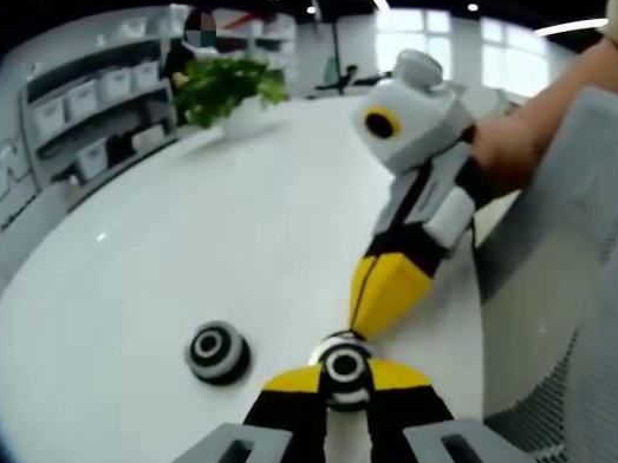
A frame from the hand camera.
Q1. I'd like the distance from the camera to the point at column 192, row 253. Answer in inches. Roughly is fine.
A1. Approx. 10 inches.

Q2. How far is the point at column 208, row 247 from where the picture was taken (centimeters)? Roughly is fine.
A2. Approx. 26 centimeters.

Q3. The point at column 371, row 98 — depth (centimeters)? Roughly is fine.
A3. Approx. 15 centimeters.

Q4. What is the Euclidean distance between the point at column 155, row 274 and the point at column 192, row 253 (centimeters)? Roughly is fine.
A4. Approx. 5 centimeters.

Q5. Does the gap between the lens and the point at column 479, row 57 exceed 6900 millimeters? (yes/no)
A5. No.

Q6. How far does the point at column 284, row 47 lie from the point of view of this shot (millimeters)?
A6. Approx. 3362 millimeters.

